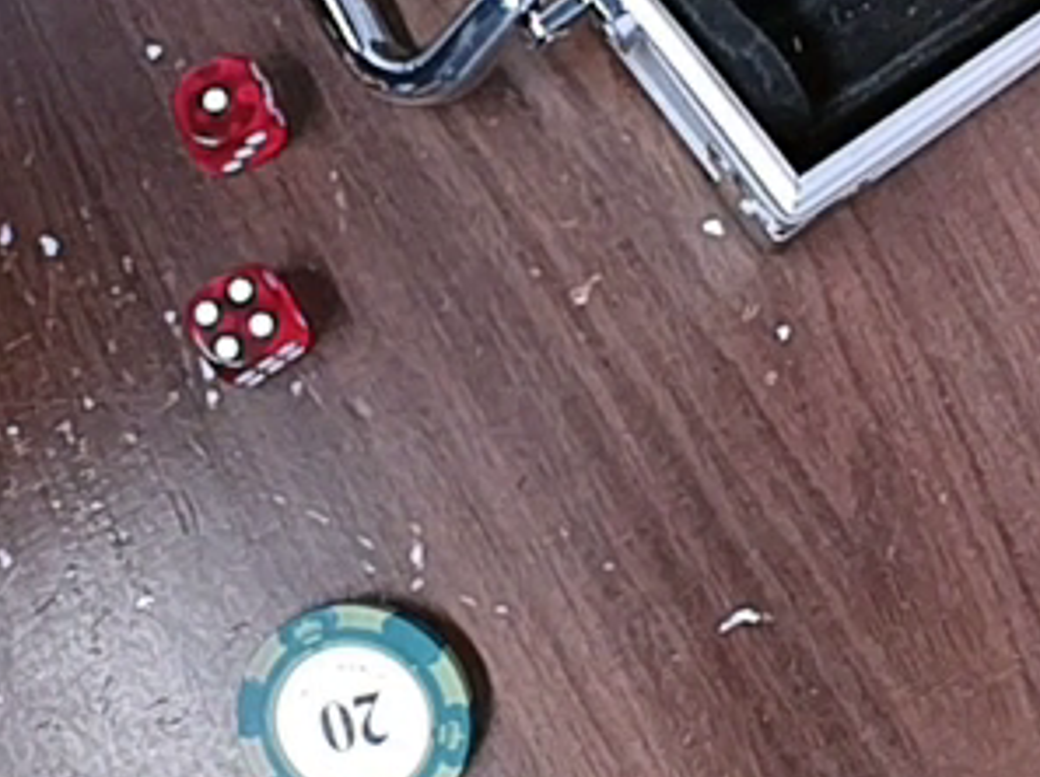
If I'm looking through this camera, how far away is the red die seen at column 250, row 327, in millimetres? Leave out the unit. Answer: 192
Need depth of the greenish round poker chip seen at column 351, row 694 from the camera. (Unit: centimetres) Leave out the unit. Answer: 19.0
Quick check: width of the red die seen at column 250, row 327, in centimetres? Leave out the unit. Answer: 1.8
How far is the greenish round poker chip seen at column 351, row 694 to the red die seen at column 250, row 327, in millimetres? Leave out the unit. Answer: 63
